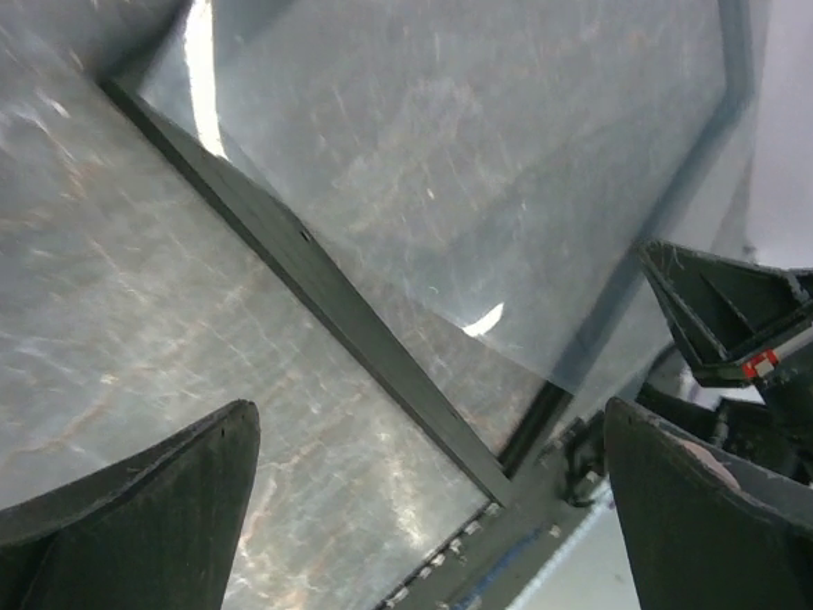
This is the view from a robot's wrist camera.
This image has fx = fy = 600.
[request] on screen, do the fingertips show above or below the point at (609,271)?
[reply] The fingertips appear below the point at (609,271) in the photo.
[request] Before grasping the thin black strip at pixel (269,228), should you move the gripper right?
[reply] no
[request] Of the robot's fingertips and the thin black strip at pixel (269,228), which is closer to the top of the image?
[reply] The thin black strip at pixel (269,228) is nearer the top of the image than the robot's fingertips.
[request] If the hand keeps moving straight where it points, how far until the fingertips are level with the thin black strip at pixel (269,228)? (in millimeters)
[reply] Around 107 millimeters forward.
